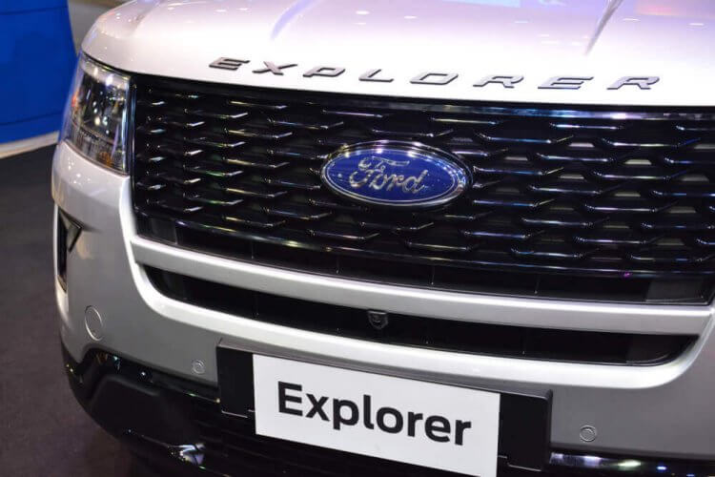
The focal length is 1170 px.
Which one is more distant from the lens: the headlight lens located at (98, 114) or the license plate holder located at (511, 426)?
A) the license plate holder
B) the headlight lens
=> B)
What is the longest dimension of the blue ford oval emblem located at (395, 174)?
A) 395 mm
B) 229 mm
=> B)
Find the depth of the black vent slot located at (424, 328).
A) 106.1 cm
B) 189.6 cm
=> B)
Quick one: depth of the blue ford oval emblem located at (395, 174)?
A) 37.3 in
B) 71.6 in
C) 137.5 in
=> B)
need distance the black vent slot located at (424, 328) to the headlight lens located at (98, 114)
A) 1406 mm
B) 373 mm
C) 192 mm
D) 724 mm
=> D)
